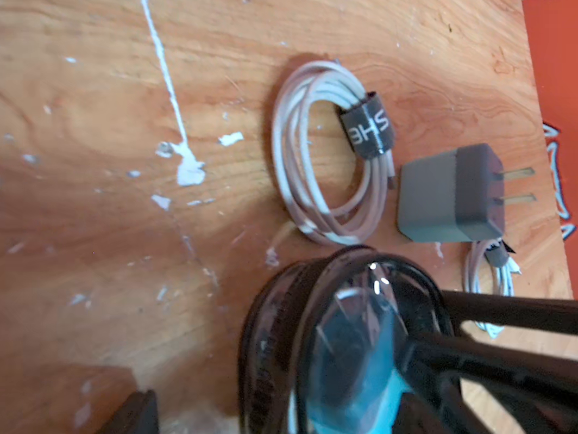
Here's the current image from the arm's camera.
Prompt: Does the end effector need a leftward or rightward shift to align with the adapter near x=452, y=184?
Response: Right.

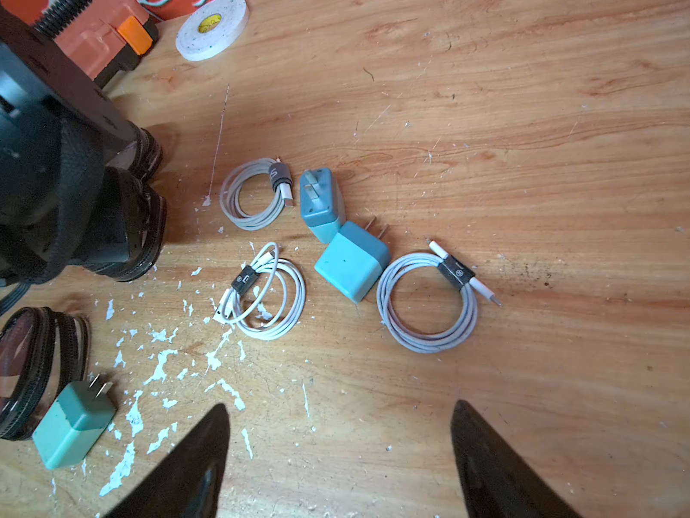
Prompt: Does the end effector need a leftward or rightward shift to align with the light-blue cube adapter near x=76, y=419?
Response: Left.

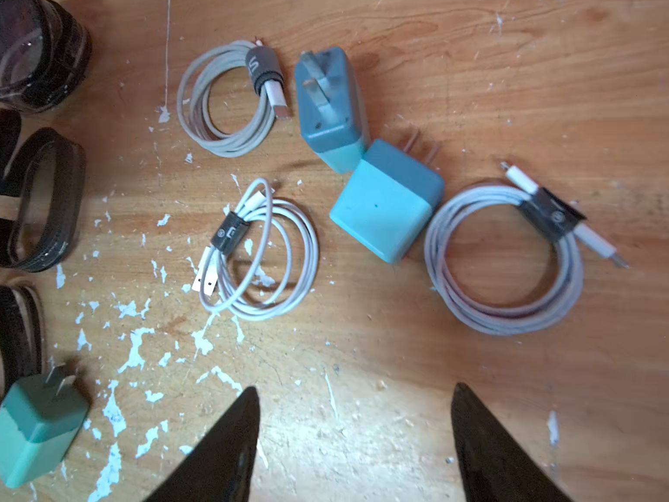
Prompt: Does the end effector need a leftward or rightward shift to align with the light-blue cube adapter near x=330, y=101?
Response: Left.

